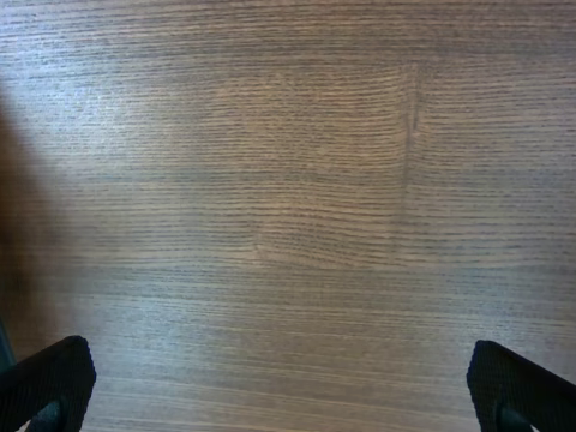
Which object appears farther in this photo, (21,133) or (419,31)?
(21,133)

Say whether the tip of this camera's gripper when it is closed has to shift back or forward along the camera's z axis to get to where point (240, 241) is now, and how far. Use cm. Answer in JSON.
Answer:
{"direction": "forward", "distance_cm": 11.8}

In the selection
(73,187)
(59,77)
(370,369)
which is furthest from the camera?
(370,369)

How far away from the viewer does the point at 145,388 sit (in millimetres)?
257

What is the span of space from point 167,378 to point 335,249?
14.4 centimetres

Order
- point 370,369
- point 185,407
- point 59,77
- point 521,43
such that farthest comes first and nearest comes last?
1. point 185,407
2. point 370,369
3. point 59,77
4. point 521,43

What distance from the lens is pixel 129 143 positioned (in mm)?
200

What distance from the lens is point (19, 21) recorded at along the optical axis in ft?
0.607

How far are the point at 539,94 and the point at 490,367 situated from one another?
0.140m

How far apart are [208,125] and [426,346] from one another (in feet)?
0.561

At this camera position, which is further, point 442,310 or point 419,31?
point 442,310

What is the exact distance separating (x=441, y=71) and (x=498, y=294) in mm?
120

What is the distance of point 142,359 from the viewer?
0.249 m

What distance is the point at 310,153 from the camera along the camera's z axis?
0.631 ft

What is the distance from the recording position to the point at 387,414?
243 millimetres

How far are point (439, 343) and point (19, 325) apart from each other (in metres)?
0.264

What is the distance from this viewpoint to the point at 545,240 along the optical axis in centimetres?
19.5

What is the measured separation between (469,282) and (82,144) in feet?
0.714

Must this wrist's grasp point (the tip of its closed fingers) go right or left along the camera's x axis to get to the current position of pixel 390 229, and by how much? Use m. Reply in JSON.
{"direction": "right", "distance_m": 0.054}

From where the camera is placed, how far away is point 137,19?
0.179 m

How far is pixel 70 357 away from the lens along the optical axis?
0.084 m

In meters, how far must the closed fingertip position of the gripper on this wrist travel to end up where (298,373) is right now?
0.158

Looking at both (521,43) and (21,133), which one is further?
(21,133)

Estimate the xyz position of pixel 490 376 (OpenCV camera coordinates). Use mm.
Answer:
(45, 36, 87)

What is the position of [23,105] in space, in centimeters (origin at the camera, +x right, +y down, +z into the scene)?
(-13.8, -5.8, 19.9)

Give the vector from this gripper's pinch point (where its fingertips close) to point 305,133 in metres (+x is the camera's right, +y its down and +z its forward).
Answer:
(0.010, -0.074, 0.095)

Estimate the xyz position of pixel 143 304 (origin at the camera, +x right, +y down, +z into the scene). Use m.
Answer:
(-0.088, 0.053, 0.234)
